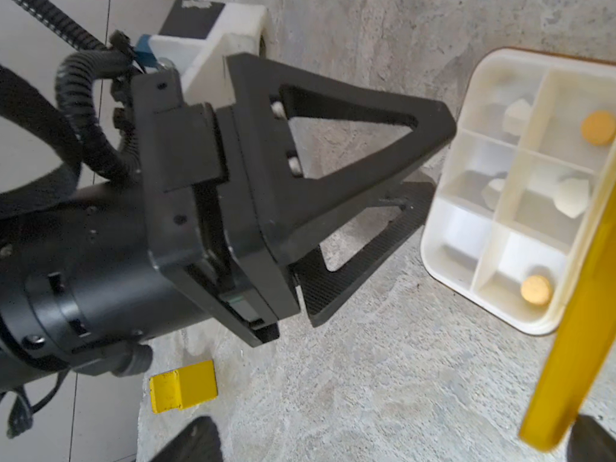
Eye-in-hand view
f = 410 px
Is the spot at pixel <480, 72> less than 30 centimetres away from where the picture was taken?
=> Yes.
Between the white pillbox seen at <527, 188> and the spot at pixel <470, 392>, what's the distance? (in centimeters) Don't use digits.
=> Nine centimetres.
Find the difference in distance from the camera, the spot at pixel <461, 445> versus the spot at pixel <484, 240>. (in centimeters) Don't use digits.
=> Three centimetres.
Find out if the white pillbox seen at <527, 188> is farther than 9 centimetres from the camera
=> Yes.
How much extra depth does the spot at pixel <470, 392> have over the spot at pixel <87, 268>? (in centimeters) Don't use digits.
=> Four centimetres.
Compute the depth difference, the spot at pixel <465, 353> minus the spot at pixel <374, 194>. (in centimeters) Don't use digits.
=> Six centimetres.
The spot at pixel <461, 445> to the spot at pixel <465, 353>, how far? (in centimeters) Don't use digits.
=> Four centimetres.
